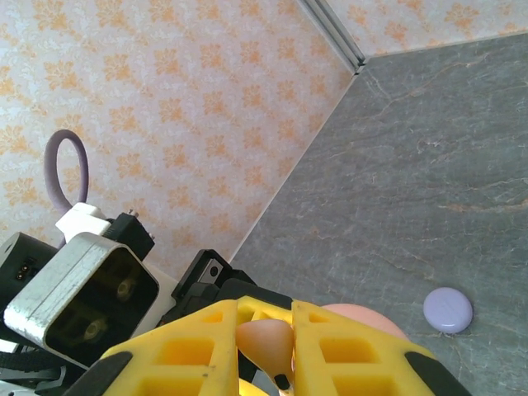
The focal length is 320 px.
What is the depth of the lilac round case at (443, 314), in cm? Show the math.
Physical span ≈ 4.9 cm
Opposite edges: (432, 326), (463, 294)
Span in pixels = √((463 - 432)² + (326 - 294)²) = 45 px
Depth = focal length × physical span / span in pixels = 320 × 4.9 / 45 = 34.8 cm
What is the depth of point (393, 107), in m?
0.62
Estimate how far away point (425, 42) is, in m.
0.66
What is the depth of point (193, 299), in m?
0.16
